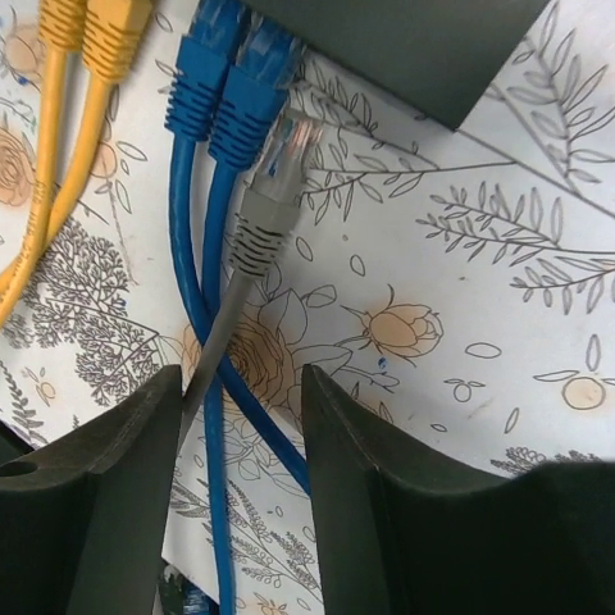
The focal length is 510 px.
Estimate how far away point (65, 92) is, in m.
0.153
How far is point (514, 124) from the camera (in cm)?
11.1
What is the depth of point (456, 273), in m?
0.127
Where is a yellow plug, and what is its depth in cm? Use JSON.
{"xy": [114, 22], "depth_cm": 12.3}
